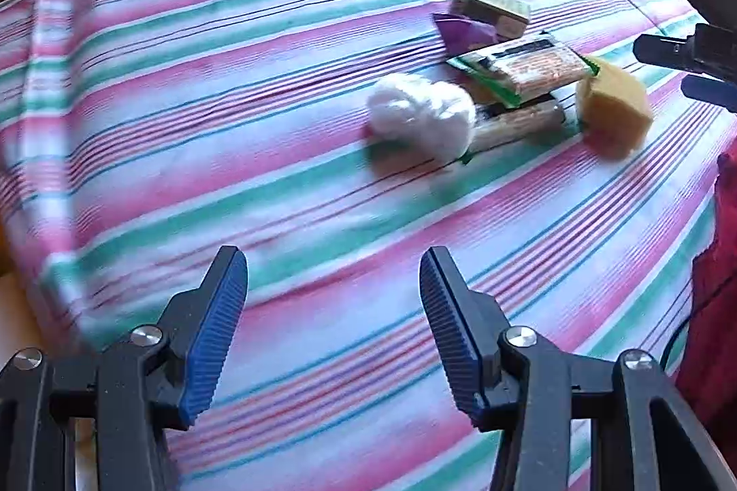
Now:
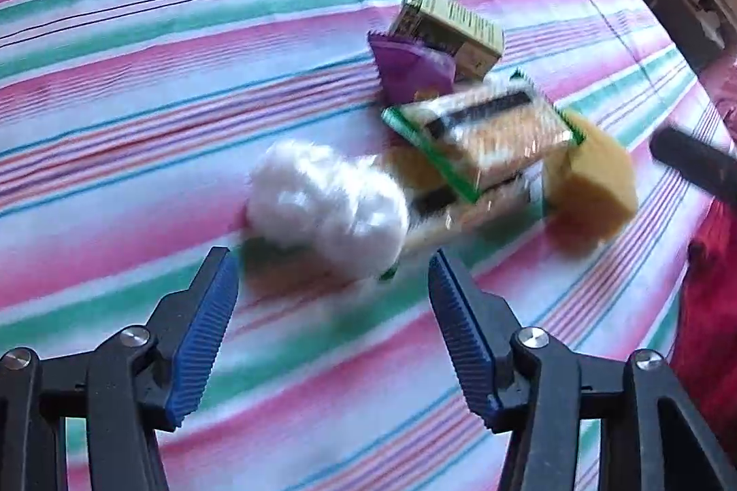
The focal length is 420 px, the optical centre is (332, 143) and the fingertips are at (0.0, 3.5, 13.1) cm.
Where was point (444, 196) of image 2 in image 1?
[498, 108]
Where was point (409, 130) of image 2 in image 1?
[467, 67]
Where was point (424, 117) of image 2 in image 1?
[477, 58]
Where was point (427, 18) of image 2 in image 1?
[471, 1]
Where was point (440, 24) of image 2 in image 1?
[481, 4]
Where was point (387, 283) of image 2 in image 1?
[468, 167]
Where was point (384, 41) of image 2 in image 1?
[443, 18]
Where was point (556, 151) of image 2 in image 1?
[578, 79]
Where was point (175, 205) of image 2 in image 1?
[320, 124]
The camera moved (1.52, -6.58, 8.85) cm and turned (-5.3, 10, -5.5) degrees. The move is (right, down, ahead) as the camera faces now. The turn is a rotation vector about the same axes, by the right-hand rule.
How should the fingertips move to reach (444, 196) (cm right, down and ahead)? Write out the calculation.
In image 1: (498, 108)
Lens distortion: small
With the camera's turn undone = (498, 108) rotated by (5.3, -10, 5.5) degrees = (423, 83)
Shift in y = 83 − 196 = -113 px
Pixels from centre = 83 − 143 = -60 px
Depth = (focal length × move down − pixels from centre × move ahead) ÷ shift = (420 × (-6.58) − (-60) × 8.85) ÷ (-113) = (-2763.6 − (-531)) ÷ (-113) = -2232.6 ÷ (-113) = 19.8 cm
Right of the camera = (x − centre x) × depth ÷ focal length = (444 − 332) × 19.8 ÷ 420 = 5.3 cm
Down from the camera = (y − centre y) × depth ÷ focal length = (196 − 143) × 19.8 ÷ 420 = 2.5 cm
Offset = (right, down, depth) − fingertips = (5.3, 2.5, 19.8) − (0.0, 3.5, 13.1) = (5.3, -1.0, 6.7) cm
Between the fingers? no
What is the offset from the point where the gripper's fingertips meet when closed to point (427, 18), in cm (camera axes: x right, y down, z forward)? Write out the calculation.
In image 1: (471, 1)
Lens distortion: too large to triangulate
Estimated depth ≈ 24.5 cm
Right of the camera ≈ 5.8 cm
Down from the camera ≈ -7.7 cm
Offset = (right, down, depth) − fingertips = (5.8, -7.7, 24.5) − (0.0, 3.5, 13.1) = (5.8, -11.2, 11.4) cm
Between the fingers? no
